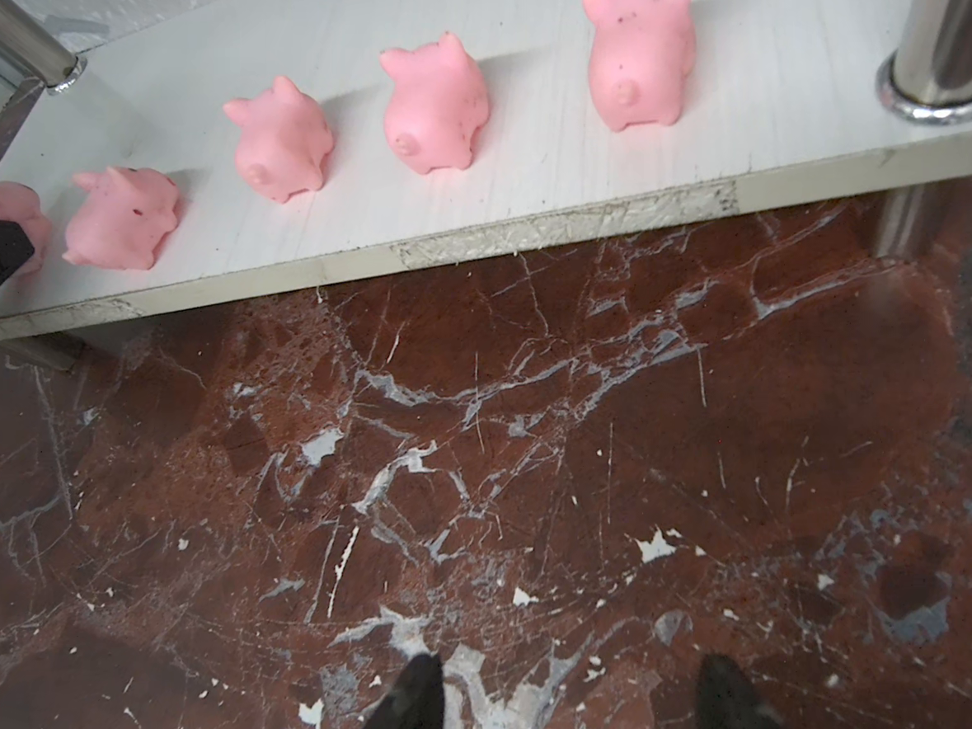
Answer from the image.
Q: If you cut the picture in two and binned the half without the toy, which half, left or right, did you bin?
A: right
Q: If the toy were pushed to the right in the image, would it end up nearer the photo's centre?
A: yes
